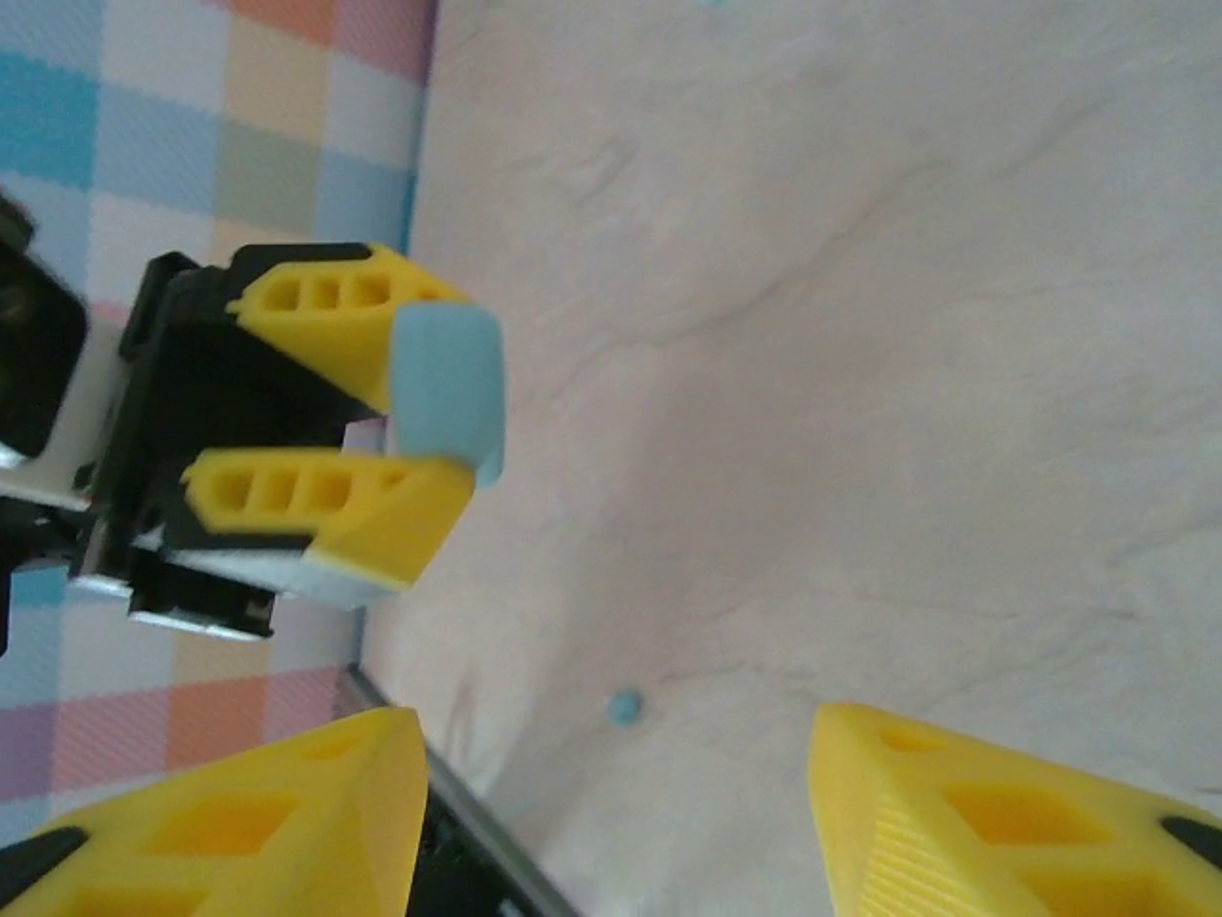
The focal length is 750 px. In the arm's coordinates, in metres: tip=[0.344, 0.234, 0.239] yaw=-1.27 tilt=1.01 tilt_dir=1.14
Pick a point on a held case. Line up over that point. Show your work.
Held case: pixel (449, 390)
Going straight down, the gripper lands at: (1157, 630)
Offset right in the picture ≈ -0.075 m
Offset up in the picture ≈ 0.062 m
Picture right, in the arm's axes = (cos(yaw), sin(yaw)) = (cos(-1.27), sin(-1.27)) = (0.296, -0.955)
Picture up, in the arm's axes = (-sin(yaw), cos(yaw)) = (0.955, 0.296)
Move = offset right · picture right + offset up · picture up = -0.075 · (0.296, -0.955) + 0.062 · (0.955, 0.296) = (0.037, 0.090) m
New position = tip + move = (0.344, 0.234) + (0.037, 0.090) = (0.381, 0.324) m
Distance to move = √(0.037² + 0.090²) = 0.097 m
Already lined up (within 0.02 m)? 0.097 ≥ 0.02, so no
